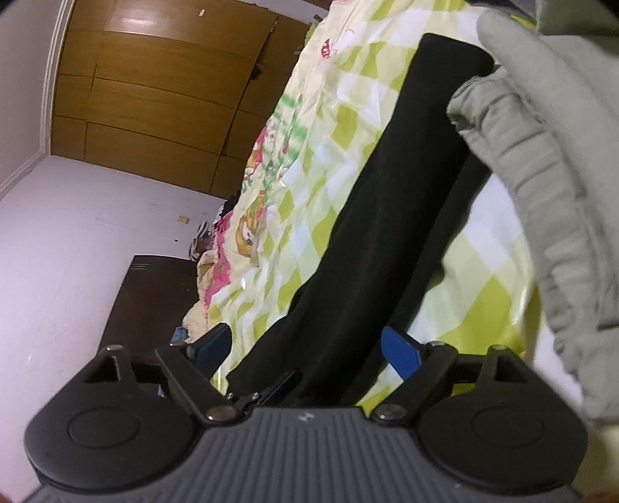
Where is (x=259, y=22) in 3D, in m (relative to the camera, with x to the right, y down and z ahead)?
(-0.320, -1.692, 1.518)

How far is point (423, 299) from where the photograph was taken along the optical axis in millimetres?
170

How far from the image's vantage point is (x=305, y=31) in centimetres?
160.9

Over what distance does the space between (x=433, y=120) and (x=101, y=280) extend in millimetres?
1862

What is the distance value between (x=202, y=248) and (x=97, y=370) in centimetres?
180.4

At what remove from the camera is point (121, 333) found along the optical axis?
122.0 cm

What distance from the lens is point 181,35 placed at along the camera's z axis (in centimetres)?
148.0

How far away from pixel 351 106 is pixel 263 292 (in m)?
0.385

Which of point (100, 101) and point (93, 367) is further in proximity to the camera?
point (100, 101)

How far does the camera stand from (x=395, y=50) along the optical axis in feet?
0.846

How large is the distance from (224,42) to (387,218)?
217.9 centimetres

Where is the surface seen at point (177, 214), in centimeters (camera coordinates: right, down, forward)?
(-102.5, -37.3, 214.6)

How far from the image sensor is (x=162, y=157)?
215.2 centimetres

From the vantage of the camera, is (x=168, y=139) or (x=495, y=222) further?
(x=168, y=139)

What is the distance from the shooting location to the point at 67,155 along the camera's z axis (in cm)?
193.8

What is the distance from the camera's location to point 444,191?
0.165 m

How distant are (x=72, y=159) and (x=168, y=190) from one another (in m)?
1.125

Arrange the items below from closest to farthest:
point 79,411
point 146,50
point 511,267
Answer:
1. point 79,411
2. point 511,267
3. point 146,50

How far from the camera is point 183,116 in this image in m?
1.937

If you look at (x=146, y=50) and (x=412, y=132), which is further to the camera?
(x=146, y=50)

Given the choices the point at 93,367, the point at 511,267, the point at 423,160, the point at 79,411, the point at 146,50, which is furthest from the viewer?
the point at 146,50

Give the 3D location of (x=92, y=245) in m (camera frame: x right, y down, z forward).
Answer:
(-1.437, -0.104, 1.570)

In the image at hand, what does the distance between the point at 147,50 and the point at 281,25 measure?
1027 mm
